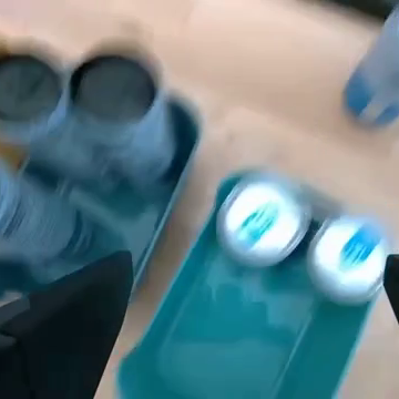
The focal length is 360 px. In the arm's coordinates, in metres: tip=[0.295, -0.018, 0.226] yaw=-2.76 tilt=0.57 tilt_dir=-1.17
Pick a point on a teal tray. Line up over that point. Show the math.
Teal tray: at (202, 331)
Spot straight below the gripper: (239, 272)
Gap right in the image: about -0.034 m
Gap up in the image: about -0.052 m
Image right, in the arm's axes = (cos(yaw), sin(yaw)) = (cos(-2.76), sin(-2.76)) = (-0.928, -0.372)
Image up, in the arm's axes = (-sin(yaw), cos(yaw)) = (0.372, -0.928)
Move = gap right * image right + gap up * image up = -0.034 * (-0.928, -0.372) + (-0.052) * (0.372, -0.928) = (0.012, 0.061) m
New position = tip + move = (0.295, -0.018) + (0.012, 0.061) = (0.307, 0.043) m
Distance to move = sqrt(0.012^2 + 0.061^2) = 0.062 m
Lined up before moving (within 0.02 m)? 0.062 >= 0.02, so no
